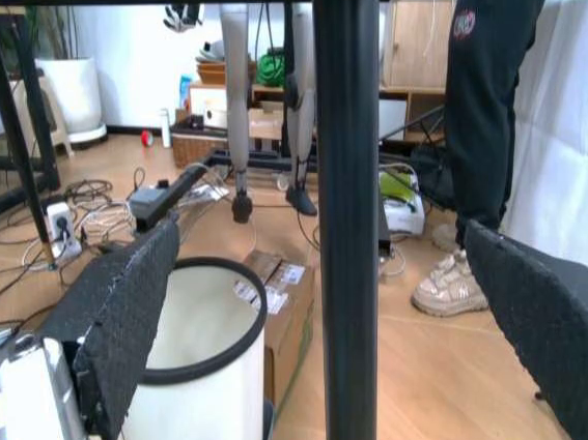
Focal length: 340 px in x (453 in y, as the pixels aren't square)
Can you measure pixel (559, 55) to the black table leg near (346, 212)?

123.1 cm

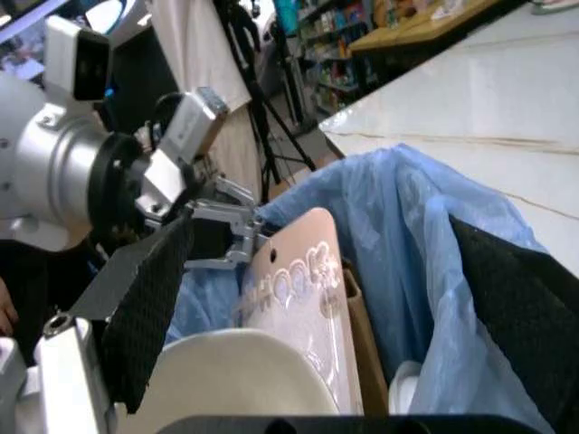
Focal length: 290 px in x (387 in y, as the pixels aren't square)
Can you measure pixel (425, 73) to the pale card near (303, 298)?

72.6 cm

